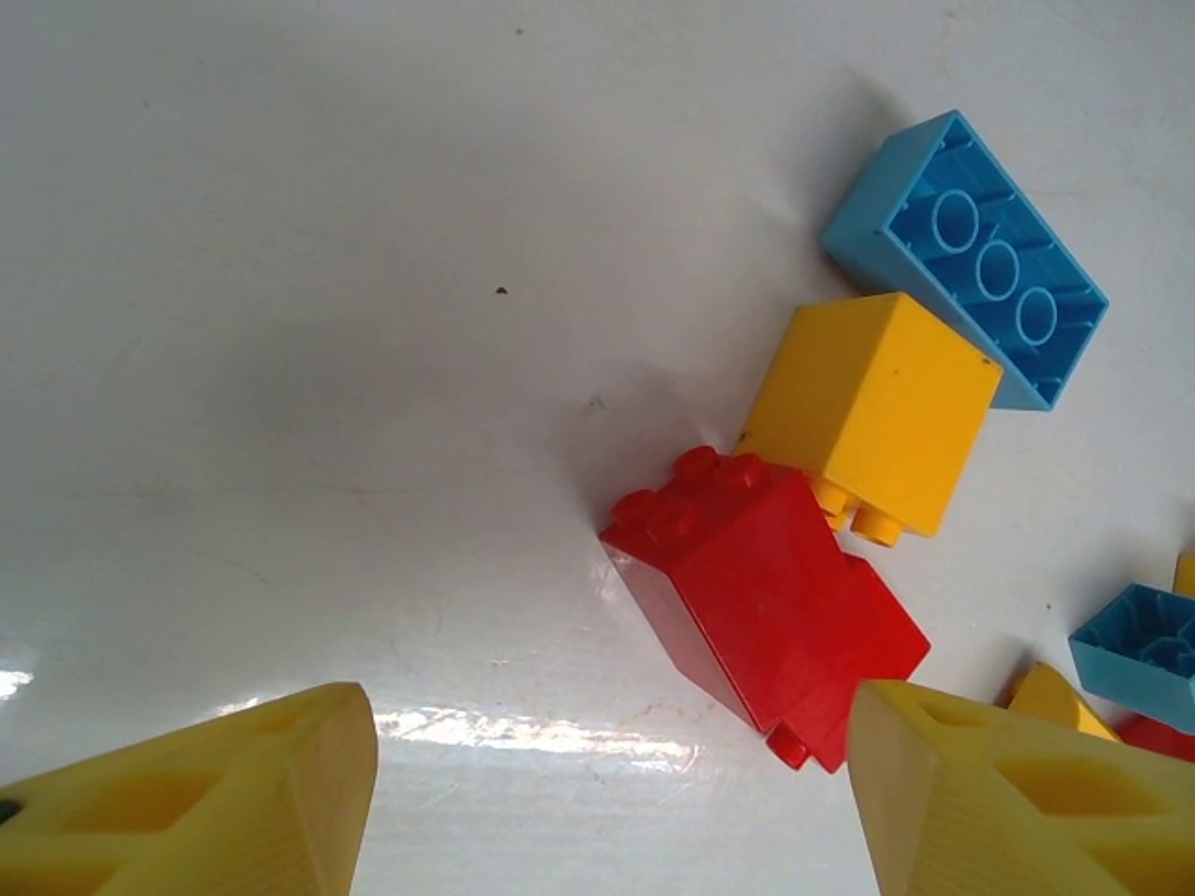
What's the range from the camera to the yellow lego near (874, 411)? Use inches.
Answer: 5.4 in
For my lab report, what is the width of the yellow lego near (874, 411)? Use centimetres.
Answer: 4.4 cm
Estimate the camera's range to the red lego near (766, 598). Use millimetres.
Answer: 131 mm
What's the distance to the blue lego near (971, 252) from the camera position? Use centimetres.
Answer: 15.7 cm
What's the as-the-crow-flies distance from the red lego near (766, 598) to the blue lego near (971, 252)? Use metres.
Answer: 0.090 m
